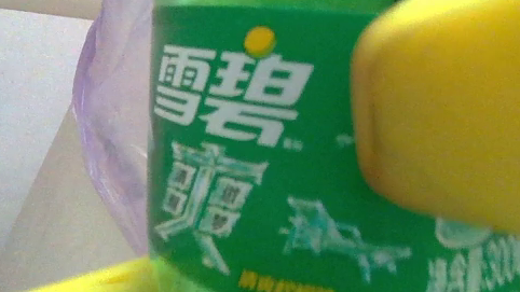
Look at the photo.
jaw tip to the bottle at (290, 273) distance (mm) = 37
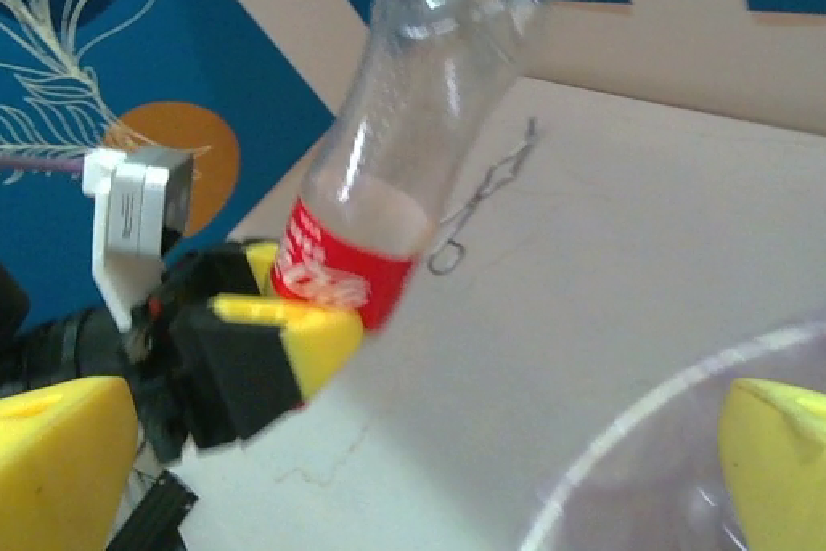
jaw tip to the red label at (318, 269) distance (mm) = 176
